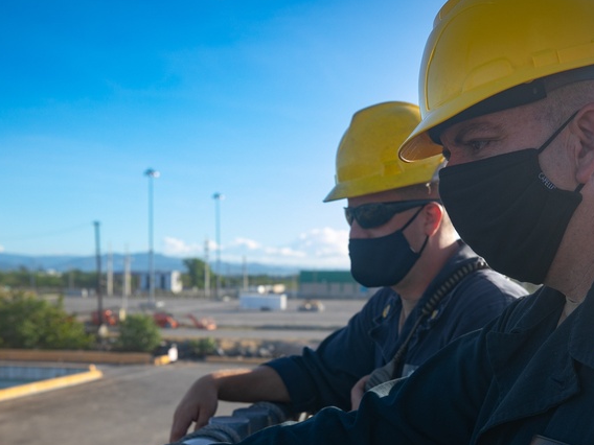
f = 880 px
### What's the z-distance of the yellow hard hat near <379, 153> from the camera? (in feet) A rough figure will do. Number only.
4

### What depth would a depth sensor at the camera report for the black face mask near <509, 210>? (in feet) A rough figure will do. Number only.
3

